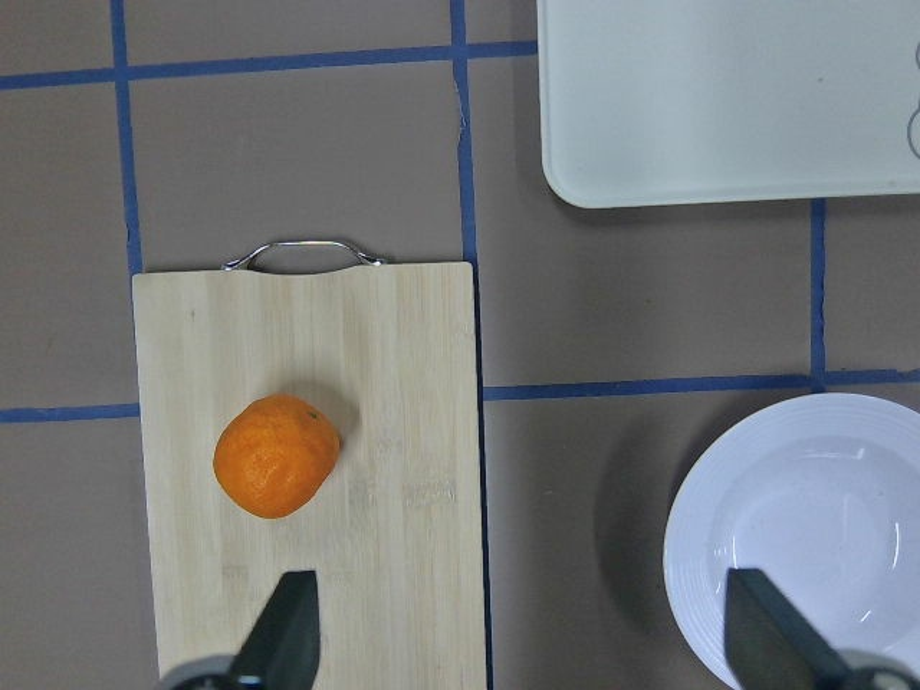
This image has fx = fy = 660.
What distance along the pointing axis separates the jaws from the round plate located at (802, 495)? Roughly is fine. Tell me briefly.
30 cm in the pointing direction.
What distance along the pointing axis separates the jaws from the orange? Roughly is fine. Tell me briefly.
26 cm in the pointing direction.
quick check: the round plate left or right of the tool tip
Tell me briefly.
Right, no doubt.
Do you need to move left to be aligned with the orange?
Yes
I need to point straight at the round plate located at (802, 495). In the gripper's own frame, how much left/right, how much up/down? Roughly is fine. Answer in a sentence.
Move 23 cm to the right and 8 cm down.
